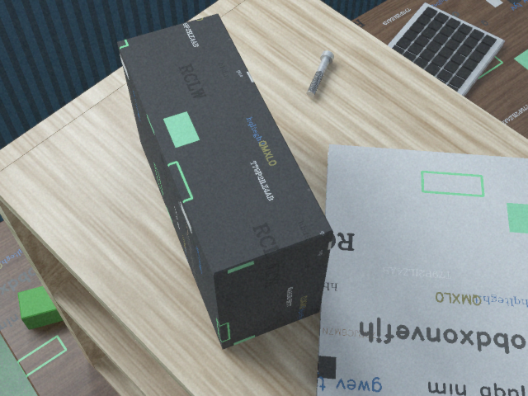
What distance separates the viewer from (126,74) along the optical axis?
41.6cm

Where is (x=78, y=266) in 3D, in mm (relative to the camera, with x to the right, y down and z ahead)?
(-112, 41, 438)

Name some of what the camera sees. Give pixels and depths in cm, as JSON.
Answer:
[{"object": "box", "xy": [227, 180], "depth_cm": 35.6}]

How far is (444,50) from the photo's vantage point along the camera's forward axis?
101.3 centimetres

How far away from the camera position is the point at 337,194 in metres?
0.46

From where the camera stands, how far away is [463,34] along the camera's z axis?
1030 millimetres

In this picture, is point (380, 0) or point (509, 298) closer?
point (509, 298)

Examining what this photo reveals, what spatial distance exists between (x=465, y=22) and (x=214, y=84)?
0.76 meters

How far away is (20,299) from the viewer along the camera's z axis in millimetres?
793

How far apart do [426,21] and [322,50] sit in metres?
0.56

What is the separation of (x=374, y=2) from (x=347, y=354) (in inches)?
57.40

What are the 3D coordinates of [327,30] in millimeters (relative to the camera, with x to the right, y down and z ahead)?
(48, -126, 544)

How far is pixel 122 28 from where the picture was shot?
126.5 cm

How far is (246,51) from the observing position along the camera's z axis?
532 millimetres

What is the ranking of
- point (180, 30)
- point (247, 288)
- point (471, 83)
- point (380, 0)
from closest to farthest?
point (247, 288) → point (180, 30) → point (471, 83) → point (380, 0)

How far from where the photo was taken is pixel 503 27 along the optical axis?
1.06 meters

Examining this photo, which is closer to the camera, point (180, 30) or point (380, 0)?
point (180, 30)

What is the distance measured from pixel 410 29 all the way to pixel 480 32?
9.9 centimetres
